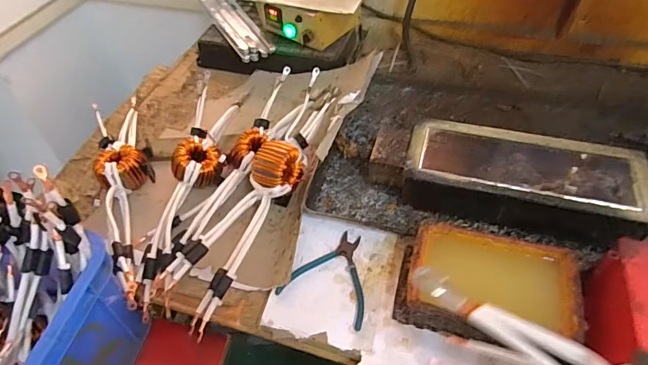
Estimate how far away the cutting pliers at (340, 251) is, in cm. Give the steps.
Edges: (358, 236), (358, 331)
Actual size across the line of sight ~ 13.8 cm
Size in pixels = 331 - 236 = 95 px
Focal length ~ 420 px
Distance from the camera = focal length * actual size / size in pixels = 420 * 13.8 / 95 = 61.0 cm
